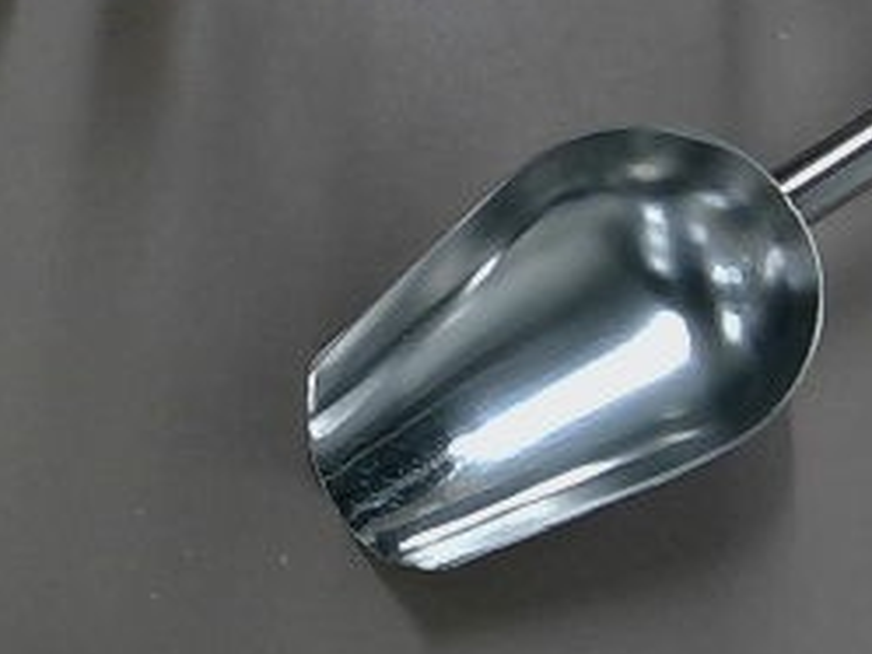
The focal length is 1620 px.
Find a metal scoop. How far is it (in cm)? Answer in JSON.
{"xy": [618, 316], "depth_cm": 44.8}
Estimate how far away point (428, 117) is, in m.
0.50
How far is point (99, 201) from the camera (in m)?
0.50
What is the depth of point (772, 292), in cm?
43.7
